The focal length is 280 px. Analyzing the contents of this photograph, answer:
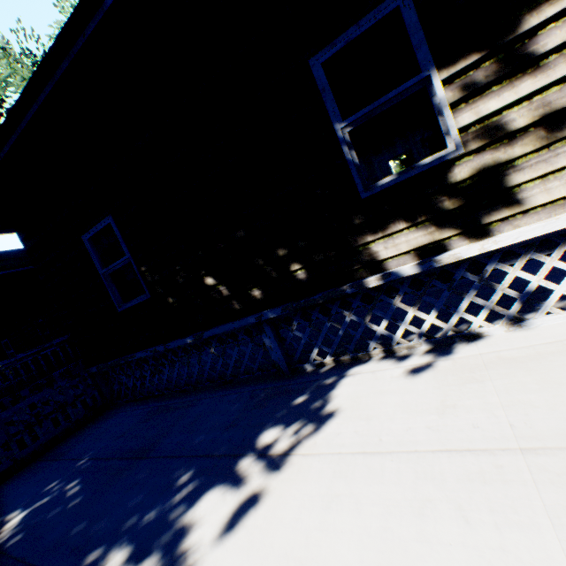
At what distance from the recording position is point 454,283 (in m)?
3.17

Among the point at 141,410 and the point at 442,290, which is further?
the point at 141,410

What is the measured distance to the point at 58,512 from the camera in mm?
3336

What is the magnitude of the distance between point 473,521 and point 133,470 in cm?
367

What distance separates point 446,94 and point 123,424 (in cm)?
682

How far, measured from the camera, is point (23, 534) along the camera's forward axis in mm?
3203

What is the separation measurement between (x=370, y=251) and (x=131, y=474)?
3.98 m

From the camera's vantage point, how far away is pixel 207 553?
2.04m

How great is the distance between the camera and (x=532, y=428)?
1.92 meters

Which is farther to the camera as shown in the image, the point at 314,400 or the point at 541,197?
the point at 314,400

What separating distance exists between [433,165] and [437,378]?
7.06 feet

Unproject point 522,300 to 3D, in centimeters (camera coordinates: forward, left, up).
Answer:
(296, -250, -18)

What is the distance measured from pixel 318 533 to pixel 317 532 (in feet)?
0.05

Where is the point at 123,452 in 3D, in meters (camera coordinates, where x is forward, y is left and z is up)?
(4.15, 2.34, -2.48)

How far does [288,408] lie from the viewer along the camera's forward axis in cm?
344

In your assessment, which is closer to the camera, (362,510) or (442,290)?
(362,510)

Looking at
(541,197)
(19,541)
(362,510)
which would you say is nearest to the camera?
(362,510)

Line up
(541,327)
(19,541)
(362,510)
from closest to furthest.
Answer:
(362,510)
(541,327)
(19,541)

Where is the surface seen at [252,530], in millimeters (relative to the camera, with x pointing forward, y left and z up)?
(2062, 222, -1801)

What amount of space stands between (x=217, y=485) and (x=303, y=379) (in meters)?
1.69

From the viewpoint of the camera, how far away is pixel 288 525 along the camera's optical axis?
6.49 feet

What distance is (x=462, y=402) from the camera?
239 centimetres

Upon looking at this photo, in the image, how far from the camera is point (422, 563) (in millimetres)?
1471
